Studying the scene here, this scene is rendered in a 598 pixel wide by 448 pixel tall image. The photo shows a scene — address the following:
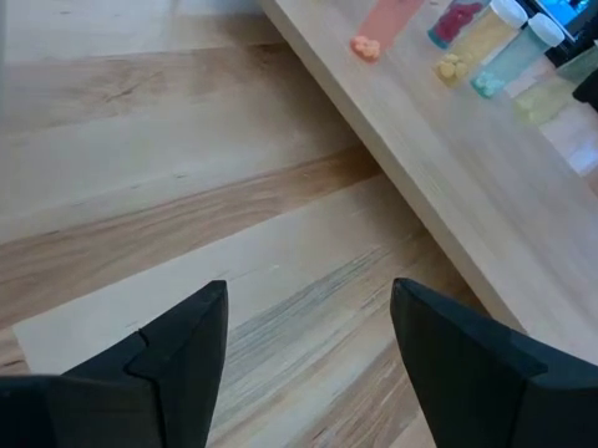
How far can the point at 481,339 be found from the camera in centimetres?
7.2

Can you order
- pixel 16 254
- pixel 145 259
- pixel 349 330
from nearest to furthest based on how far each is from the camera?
1. pixel 16 254
2. pixel 145 259
3. pixel 349 330

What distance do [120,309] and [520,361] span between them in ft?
0.516

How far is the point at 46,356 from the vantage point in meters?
0.151

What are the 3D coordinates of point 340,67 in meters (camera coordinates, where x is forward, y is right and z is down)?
(0.260, 0.026, -0.100)

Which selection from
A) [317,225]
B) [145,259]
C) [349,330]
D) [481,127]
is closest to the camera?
[145,259]

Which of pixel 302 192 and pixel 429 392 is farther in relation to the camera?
pixel 302 192

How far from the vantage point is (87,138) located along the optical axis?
0.202m

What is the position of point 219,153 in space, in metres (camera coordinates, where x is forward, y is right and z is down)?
(0.241, -0.048, -0.042)

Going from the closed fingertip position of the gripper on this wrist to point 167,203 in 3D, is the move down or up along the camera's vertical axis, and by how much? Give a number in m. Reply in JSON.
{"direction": "up", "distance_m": 0.031}

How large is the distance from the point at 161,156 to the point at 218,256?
66 millimetres

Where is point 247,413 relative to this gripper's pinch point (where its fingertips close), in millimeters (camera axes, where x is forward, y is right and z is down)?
(67, -26, 64)

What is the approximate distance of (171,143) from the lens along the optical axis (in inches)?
8.93

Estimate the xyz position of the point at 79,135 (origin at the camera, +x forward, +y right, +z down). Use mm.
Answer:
(201, -114, -46)

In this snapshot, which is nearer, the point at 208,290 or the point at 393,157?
the point at 208,290

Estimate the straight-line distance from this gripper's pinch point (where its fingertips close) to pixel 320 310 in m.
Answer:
0.115

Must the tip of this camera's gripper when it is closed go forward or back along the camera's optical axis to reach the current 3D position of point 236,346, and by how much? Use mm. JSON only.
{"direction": "forward", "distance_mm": 79}

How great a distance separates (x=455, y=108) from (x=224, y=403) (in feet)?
0.843

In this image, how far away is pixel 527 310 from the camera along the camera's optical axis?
231mm

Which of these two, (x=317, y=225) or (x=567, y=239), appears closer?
(x=317, y=225)

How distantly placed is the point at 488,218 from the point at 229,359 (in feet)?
0.587

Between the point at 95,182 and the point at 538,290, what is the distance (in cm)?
25.5

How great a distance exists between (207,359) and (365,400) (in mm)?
151

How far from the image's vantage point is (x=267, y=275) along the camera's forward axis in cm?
21.6

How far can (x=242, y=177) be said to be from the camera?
0.786 feet

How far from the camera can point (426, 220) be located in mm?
240

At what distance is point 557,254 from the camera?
27.5 centimetres
